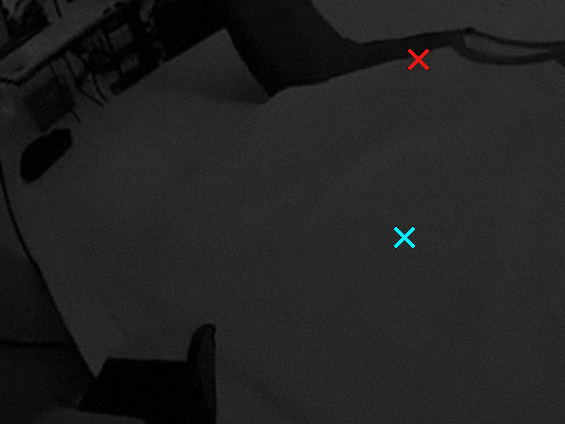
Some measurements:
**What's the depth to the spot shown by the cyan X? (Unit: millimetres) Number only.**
241

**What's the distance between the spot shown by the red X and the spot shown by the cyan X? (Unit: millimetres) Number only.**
231

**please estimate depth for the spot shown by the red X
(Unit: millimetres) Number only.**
389

